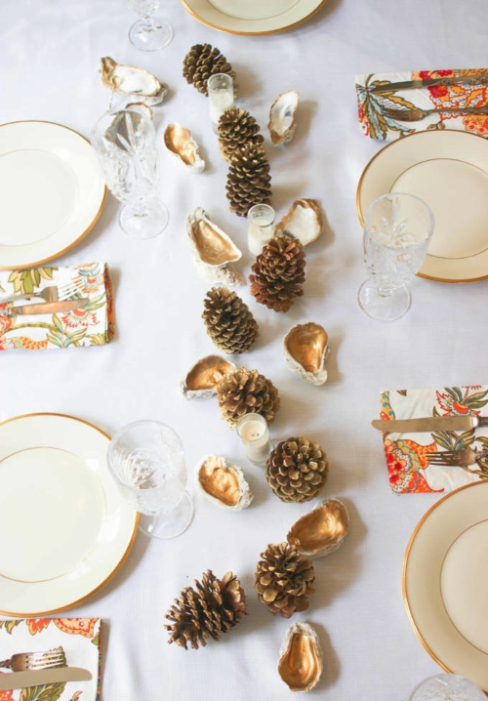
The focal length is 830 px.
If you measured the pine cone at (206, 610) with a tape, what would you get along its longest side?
Approx. 9.8 centimeters
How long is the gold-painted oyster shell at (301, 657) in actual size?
Approx. 7.6 centimeters
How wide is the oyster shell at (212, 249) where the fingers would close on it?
Approx. 5.7 centimeters
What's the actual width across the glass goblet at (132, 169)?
Approx. 7.4 centimeters
